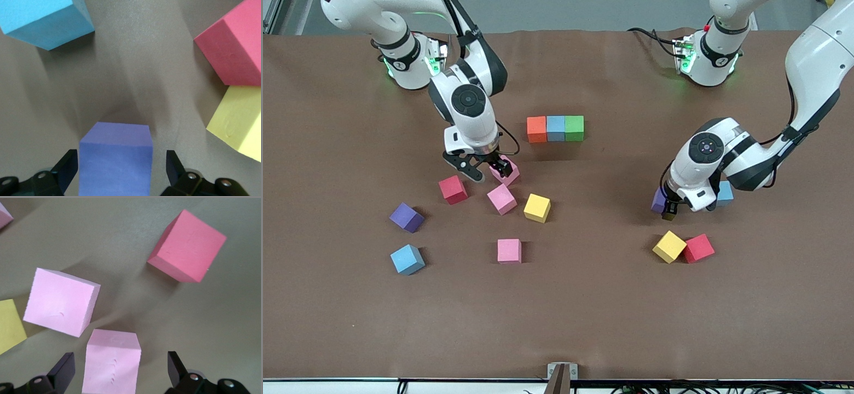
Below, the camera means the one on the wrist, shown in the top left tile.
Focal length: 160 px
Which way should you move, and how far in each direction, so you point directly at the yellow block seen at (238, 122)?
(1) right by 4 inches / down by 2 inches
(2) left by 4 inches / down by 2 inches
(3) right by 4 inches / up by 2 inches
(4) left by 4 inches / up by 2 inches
3

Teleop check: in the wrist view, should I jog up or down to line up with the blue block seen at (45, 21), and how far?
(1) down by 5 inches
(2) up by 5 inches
2

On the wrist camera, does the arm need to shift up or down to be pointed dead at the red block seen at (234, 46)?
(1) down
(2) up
2

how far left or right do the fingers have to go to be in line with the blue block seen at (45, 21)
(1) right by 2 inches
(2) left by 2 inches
2

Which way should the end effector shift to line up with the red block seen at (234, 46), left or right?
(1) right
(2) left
1

